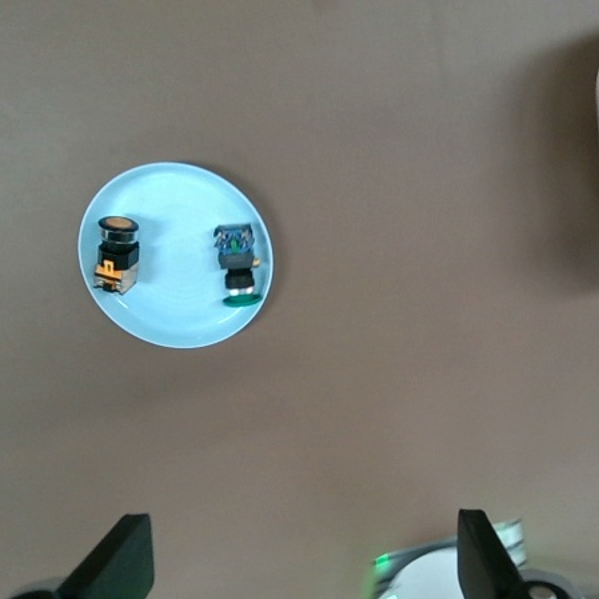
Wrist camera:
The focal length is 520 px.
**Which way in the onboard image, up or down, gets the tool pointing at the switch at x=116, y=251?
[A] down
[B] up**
B

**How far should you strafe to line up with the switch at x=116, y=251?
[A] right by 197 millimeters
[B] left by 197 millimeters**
B

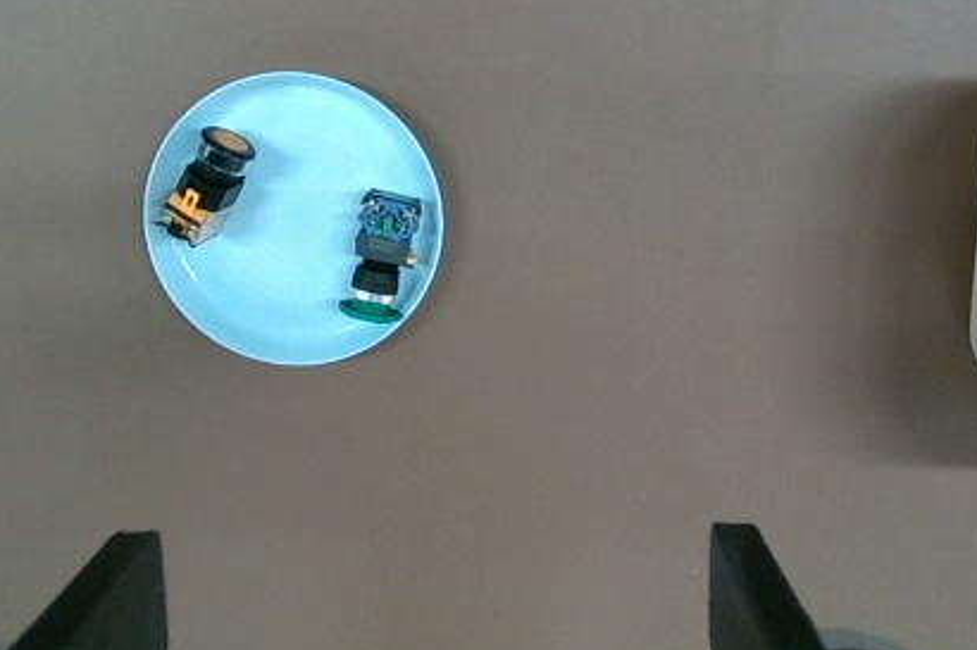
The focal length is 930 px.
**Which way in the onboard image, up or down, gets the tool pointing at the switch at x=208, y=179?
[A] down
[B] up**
B

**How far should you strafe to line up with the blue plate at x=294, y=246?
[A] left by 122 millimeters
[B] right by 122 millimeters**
A

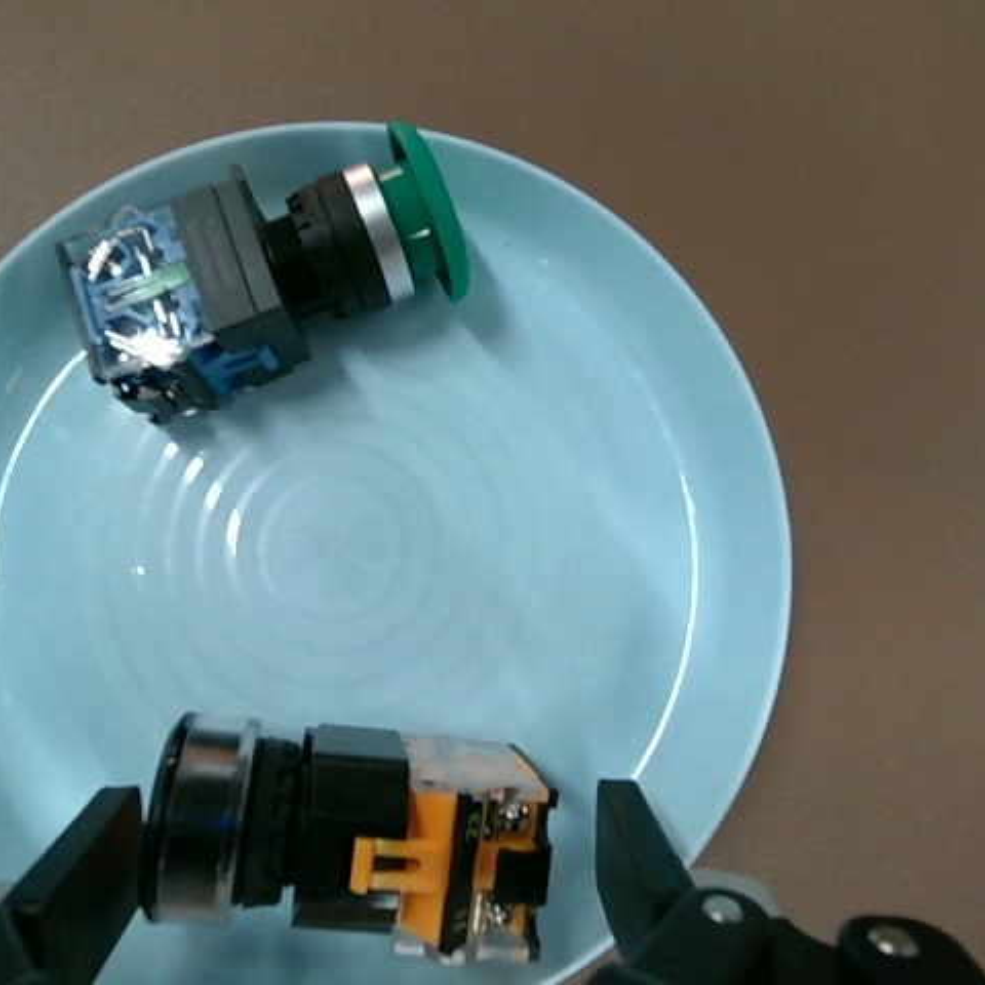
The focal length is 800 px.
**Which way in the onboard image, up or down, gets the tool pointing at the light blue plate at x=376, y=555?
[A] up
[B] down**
A

